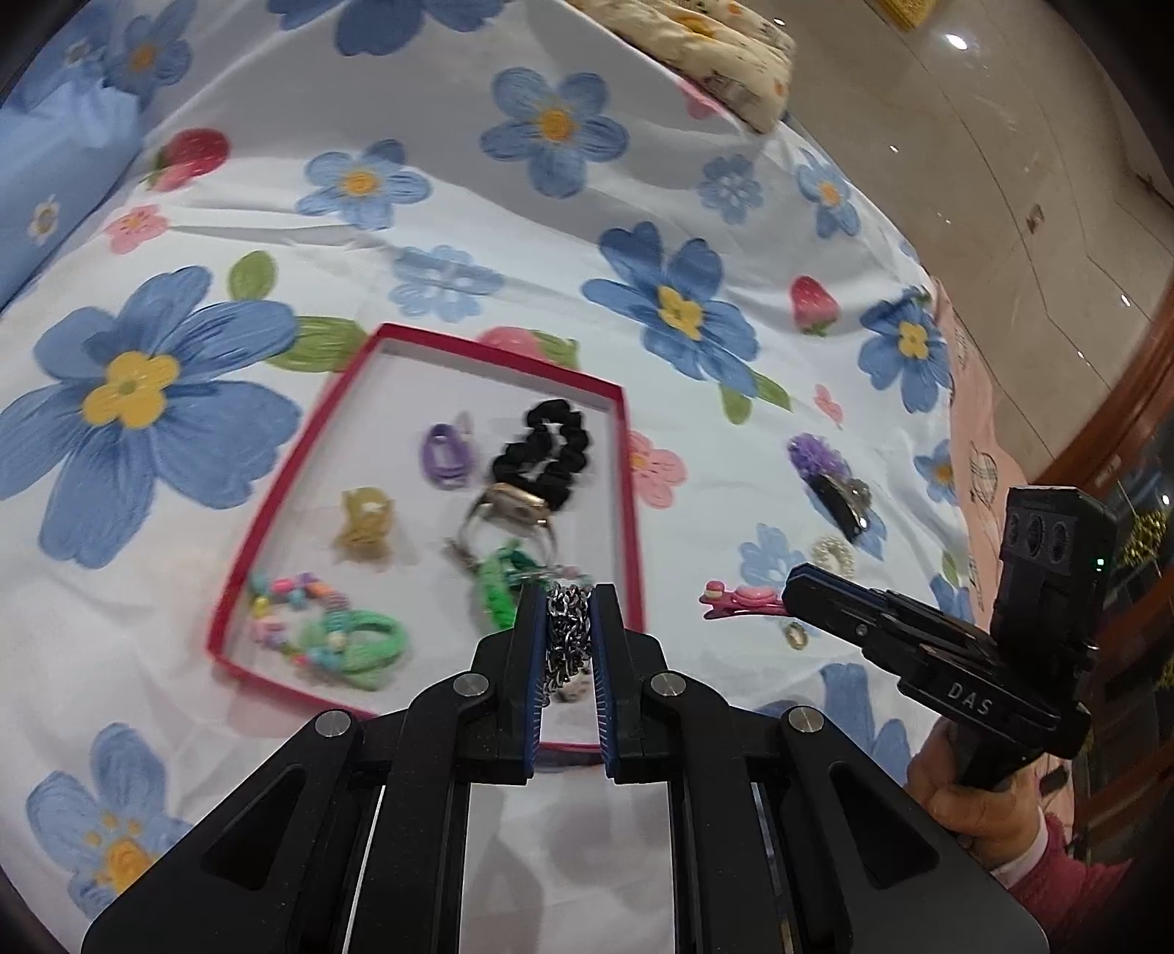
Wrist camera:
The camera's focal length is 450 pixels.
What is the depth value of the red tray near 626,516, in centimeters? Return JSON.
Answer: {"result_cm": 29.6}
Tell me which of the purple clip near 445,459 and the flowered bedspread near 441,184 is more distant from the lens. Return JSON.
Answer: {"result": "flowered bedspread"}
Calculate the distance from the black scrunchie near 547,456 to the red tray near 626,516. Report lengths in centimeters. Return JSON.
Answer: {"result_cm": 7.0}
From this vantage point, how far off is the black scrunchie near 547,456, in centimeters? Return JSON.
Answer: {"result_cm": 31.8}
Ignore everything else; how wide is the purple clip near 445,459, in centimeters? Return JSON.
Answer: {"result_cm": 3.8}
